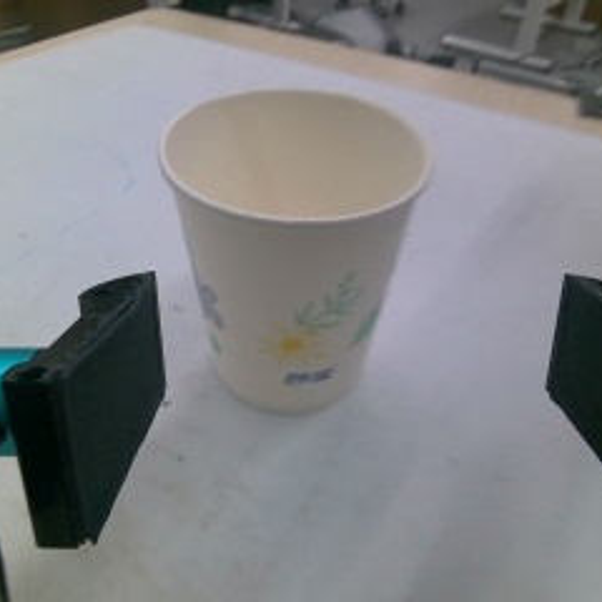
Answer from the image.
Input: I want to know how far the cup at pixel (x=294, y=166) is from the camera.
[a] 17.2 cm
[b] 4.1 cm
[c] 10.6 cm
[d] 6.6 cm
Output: a
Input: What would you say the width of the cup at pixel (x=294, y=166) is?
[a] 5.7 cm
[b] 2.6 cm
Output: a
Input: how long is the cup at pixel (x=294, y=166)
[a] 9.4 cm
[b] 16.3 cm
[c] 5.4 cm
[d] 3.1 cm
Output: a
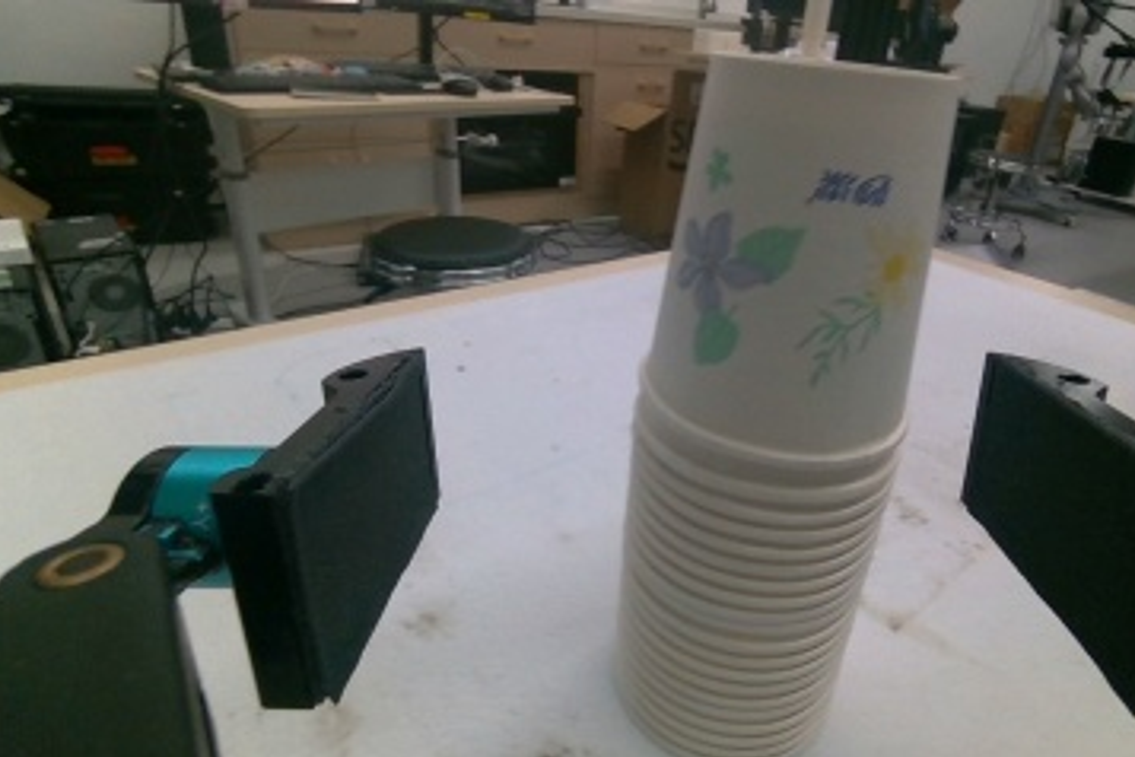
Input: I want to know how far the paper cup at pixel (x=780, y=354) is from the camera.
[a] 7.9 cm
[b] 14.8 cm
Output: b
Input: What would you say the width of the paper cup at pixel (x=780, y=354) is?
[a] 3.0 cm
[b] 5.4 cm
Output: b
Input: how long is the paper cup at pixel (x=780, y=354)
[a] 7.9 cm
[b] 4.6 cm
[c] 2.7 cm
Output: a
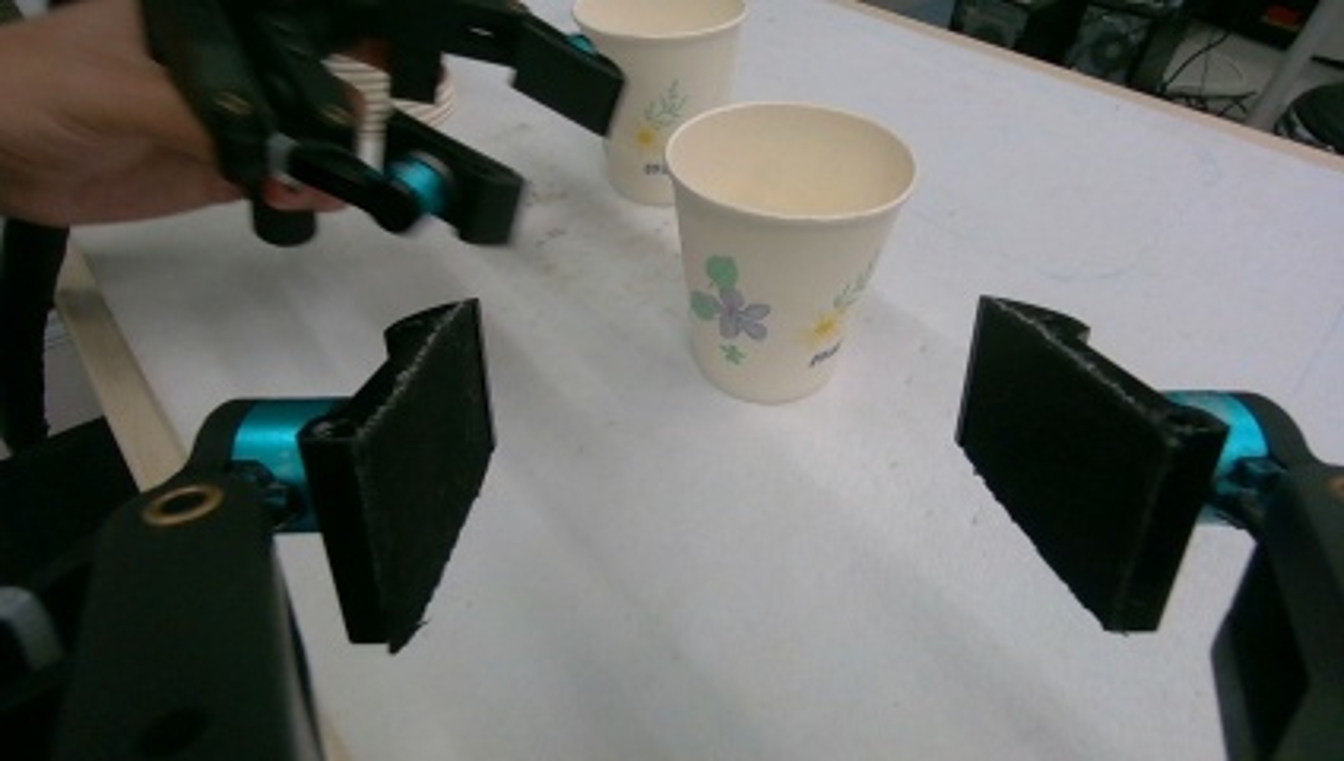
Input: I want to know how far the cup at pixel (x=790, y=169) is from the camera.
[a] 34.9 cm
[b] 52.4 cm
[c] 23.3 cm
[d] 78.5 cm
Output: c
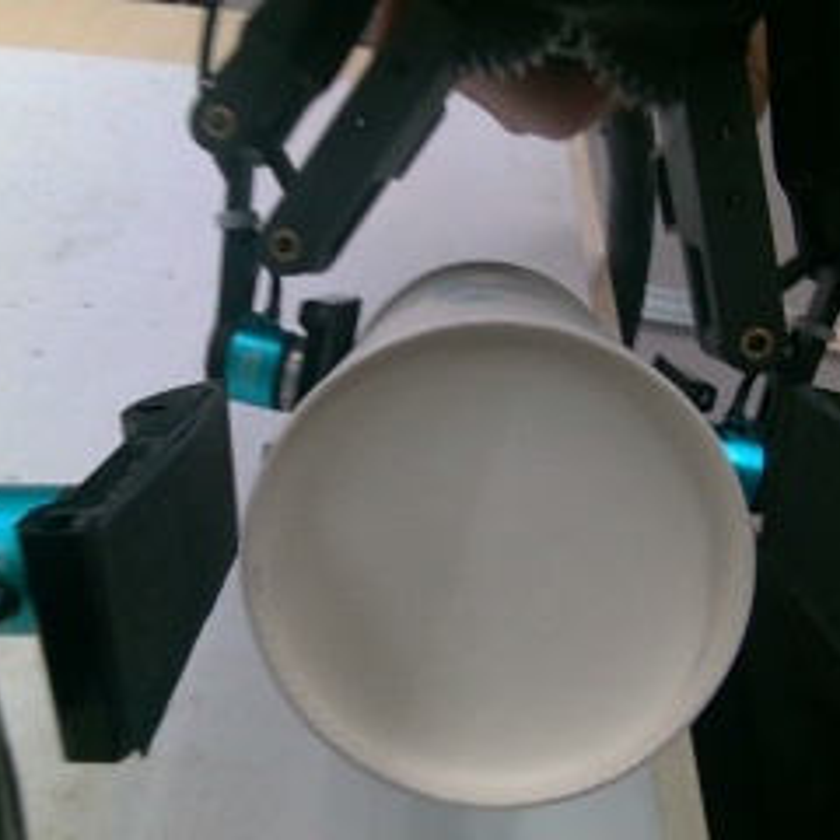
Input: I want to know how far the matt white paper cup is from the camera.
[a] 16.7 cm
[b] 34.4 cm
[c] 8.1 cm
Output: c
